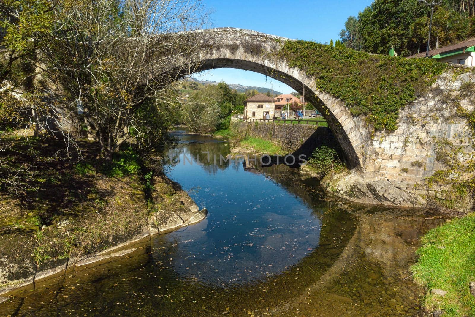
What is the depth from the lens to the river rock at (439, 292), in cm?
514.8
